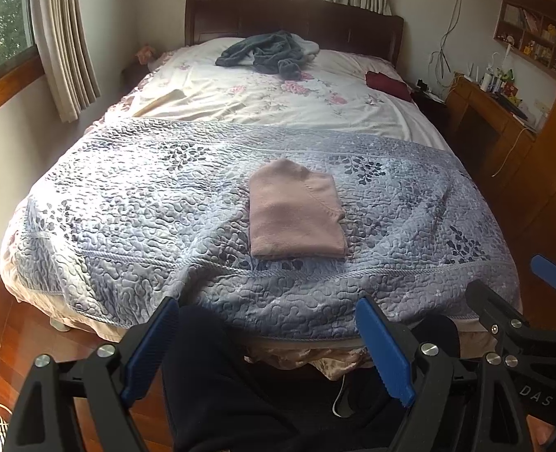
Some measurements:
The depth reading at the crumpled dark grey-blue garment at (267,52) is 134.9 cm.
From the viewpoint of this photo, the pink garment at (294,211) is 58.9 cm away.
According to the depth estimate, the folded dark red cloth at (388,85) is 141.2 cm from the camera.
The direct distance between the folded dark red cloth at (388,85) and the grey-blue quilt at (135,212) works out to 167.7 cm.
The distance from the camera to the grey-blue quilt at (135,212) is 58.1 cm.
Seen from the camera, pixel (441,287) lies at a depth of 52.3 cm.
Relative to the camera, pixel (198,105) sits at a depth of 100.2 cm.
